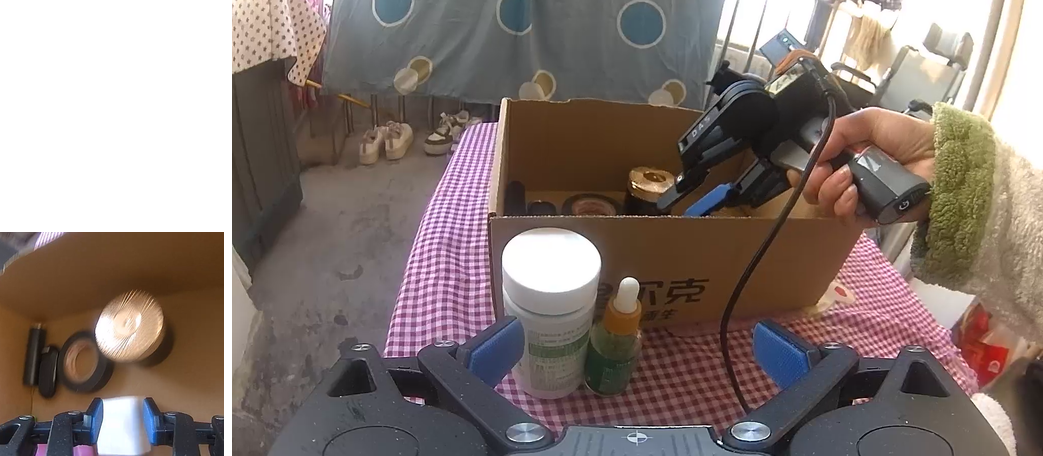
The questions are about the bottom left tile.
Can you estimate how far the point at [158, 417] is from the black cylinder near [34, 355]?
A: 36.4 cm
B: 19.8 cm
B
How far away from the viewer does the point at [163, 416] sit?
A: 17.1 cm
B: 5.6 cm
C: 9.8 cm
C
Roughly how far is the point at [50, 356] from the point at [163, 416] in the actual scene?
A: 30.1 cm
B: 18.1 cm
B
Depth estimate for the black cylinder near [34, 355], please.
A: 66.4 cm
B: 41.3 cm
C: 106.8 cm
D: 25.7 cm
D
Where along the depth axis is the point at [121, 366], counting from the camera?
A: 21.4 cm
B: 45.4 cm
A
